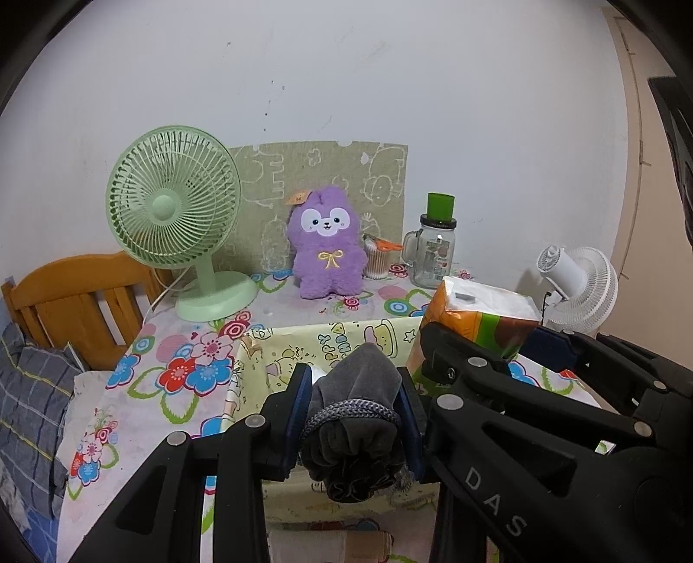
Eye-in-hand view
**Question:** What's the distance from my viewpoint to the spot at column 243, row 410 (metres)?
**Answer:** about 0.180 m

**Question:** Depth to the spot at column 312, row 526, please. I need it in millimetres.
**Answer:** about 164 mm

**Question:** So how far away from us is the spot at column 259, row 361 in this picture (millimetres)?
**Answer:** about 241 mm

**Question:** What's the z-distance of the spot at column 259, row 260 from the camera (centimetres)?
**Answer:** about 57.9 cm

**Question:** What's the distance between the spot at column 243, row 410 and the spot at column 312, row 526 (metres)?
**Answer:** about 0.118 m

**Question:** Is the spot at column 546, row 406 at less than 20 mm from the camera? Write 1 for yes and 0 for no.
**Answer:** 0

